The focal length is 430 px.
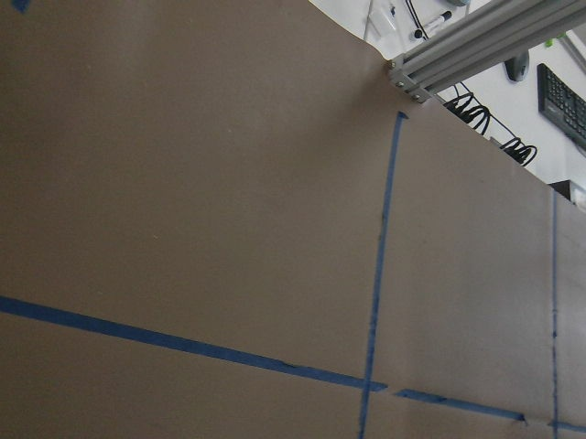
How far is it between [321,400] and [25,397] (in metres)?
0.254

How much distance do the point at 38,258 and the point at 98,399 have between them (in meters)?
0.111

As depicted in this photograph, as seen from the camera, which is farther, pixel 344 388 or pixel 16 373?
pixel 344 388

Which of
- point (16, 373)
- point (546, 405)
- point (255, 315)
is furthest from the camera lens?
point (546, 405)

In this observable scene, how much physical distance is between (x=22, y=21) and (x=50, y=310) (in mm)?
220

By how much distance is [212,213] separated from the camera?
15.21 inches

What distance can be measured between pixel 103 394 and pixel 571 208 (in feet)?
2.760

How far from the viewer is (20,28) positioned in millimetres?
321

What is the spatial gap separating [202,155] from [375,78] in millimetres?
272

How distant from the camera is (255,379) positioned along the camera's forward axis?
383 millimetres

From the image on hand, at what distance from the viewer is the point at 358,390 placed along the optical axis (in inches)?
17.54

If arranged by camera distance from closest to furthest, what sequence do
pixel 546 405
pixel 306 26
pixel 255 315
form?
1. pixel 255 315
2. pixel 306 26
3. pixel 546 405

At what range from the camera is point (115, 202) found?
340mm

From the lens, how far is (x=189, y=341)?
0.356 m

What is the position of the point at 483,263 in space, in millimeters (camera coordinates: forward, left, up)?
(611, -273, -60)

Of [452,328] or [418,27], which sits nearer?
[452,328]

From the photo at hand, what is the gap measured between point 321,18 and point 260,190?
9.36 inches

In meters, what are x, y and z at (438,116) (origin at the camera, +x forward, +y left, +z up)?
(0.606, -0.206, 0.150)

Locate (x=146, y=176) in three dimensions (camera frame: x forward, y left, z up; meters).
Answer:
(0.357, 0.123, 0.038)

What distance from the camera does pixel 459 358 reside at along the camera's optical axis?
1.788 feet

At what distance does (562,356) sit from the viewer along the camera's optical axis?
0.692 metres

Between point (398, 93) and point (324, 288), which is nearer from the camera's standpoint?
point (324, 288)

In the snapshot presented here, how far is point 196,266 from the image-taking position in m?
0.369
